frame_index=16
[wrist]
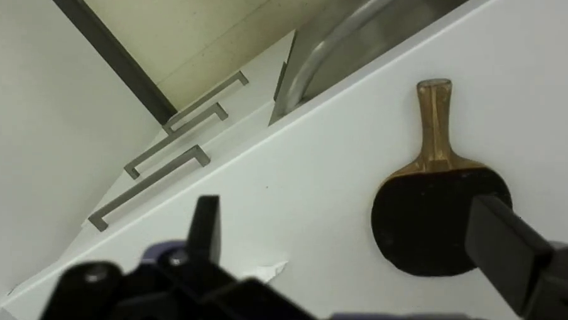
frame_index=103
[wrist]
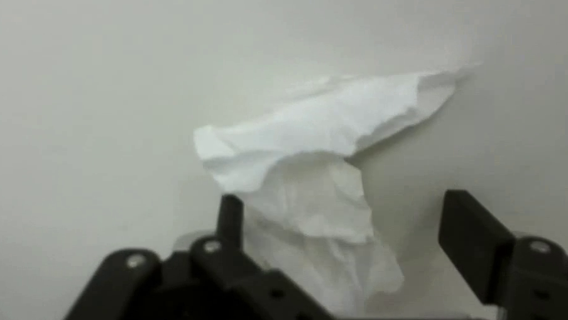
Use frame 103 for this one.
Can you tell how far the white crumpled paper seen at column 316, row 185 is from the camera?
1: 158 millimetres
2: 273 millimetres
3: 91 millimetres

1: 158 millimetres

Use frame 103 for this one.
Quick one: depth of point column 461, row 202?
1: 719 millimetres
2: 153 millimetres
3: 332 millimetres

2: 153 millimetres

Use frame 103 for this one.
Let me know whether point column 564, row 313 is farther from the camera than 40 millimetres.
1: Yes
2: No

1: Yes

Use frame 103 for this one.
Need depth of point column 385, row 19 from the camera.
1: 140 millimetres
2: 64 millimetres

1: 140 millimetres

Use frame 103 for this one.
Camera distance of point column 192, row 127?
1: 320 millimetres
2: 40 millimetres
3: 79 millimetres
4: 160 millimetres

4: 160 millimetres

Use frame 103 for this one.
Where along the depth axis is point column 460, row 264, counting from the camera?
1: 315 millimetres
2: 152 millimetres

2: 152 millimetres

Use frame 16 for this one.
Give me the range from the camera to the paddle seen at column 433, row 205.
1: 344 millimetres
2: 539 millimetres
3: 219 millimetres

2: 539 millimetres

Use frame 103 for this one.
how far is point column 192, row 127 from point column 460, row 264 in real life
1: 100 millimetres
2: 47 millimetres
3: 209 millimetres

1: 100 millimetres

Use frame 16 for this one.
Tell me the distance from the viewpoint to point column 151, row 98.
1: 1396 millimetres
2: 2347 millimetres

1: 1396 millimetres

